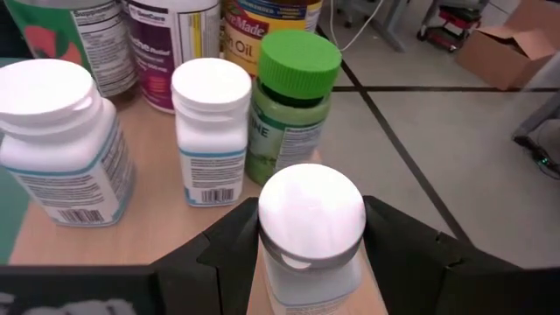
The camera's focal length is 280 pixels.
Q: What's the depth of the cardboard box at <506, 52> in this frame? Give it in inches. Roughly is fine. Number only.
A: 96
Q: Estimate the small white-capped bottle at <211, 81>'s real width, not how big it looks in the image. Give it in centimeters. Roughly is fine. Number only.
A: 3
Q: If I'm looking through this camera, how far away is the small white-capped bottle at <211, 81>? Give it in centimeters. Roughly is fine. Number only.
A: 14
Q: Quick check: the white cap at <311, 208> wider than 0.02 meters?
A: Yes.
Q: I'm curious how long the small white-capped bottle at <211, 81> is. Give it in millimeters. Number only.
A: 88
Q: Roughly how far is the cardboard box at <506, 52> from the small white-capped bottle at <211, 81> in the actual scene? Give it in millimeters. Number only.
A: 3161
